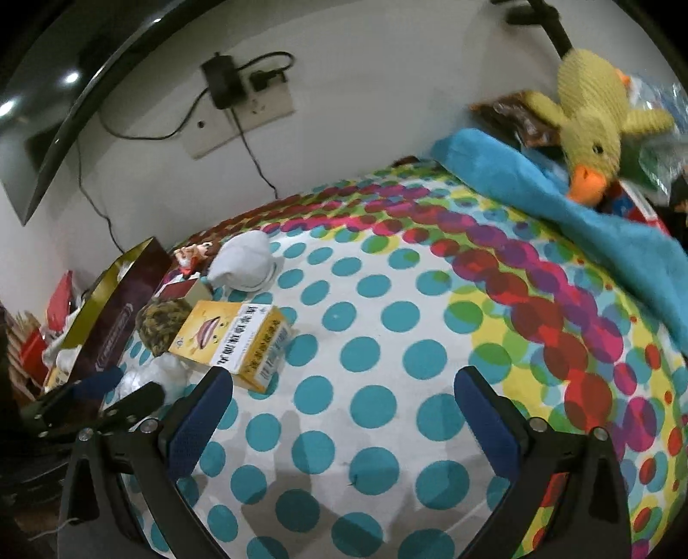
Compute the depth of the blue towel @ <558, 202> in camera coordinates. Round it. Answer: That's 13 centimeters.
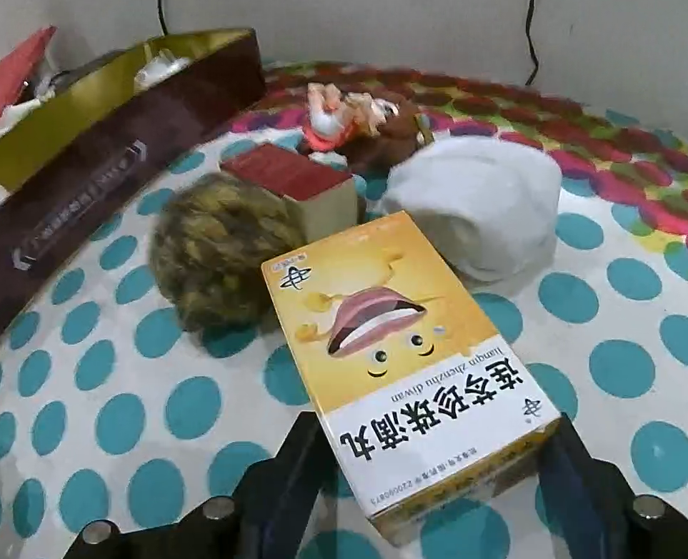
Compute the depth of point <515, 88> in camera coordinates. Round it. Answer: That's 28 centimeters.
